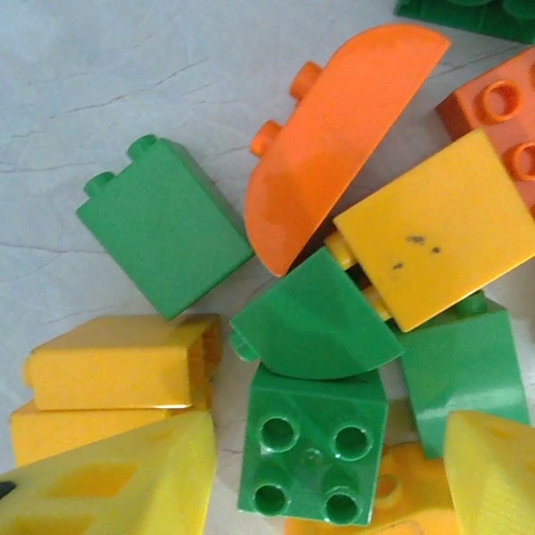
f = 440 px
Question: From the camera's view, which way would the green tall brick located at (165, 229) have to be slid to move it toward the gripper, right or left?
A. right
B. left
Answer: A.

Question: Which direction, right or left in the image, do you nudge the yellow brick located at (441, 229) to move it nearer the orange curved brick located at (339, 134)?
A. left
B. right
Answer: A.

Question: If you cut the photo in half but wanted to keep the green tall brick located at (165, 229), which half would you keep, left or right?
A. left
B. right
Answer: A.

Question: Once the image is turned upside down by a half-turn rotation, is the yellow brick located at (441, 229) on the right or left of the green square brick located at (310, 446)?
A. left
B. right
Answer: A.

